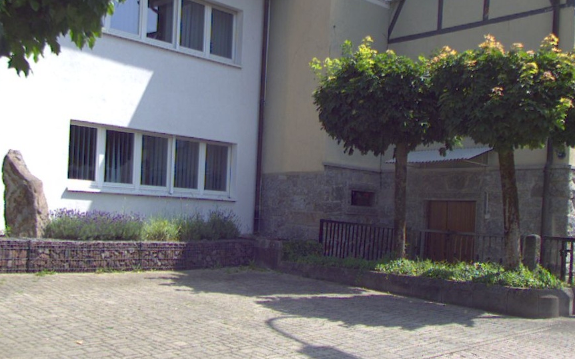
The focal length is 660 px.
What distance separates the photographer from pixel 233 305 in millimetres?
8173

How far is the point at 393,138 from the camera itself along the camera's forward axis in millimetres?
10786

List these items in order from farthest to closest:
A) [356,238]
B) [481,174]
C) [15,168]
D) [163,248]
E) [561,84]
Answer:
[356,238]
[481,174]
[163,248]
[15,168]
[561,84]

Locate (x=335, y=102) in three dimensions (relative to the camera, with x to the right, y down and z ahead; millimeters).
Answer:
(730, -1168, 10732)

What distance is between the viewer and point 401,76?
407 inches

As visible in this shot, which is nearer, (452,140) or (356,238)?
(452,140)

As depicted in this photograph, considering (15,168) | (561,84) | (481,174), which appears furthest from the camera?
(481,174)

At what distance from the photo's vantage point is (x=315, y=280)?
11144 mm

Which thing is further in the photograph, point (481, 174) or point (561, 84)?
point (481, 174)

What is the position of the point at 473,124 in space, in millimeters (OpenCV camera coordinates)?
(2381, -674, 8958)

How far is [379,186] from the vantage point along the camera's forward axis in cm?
1512

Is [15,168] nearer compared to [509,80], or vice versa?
[509,80]

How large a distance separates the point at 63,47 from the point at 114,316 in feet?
11.2

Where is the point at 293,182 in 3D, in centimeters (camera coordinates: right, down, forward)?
(9, 8, 1454)

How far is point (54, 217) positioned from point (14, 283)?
8.00 feet

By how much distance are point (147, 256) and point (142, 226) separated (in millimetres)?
1377

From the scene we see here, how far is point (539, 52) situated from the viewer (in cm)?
1295

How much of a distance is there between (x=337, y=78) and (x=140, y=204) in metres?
4.51

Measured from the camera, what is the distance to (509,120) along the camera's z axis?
8.74 metres

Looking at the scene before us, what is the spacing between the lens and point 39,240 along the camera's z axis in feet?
31.5

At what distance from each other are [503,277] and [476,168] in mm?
4446

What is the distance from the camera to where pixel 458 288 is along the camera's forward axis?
385 inches

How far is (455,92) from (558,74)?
1.24m
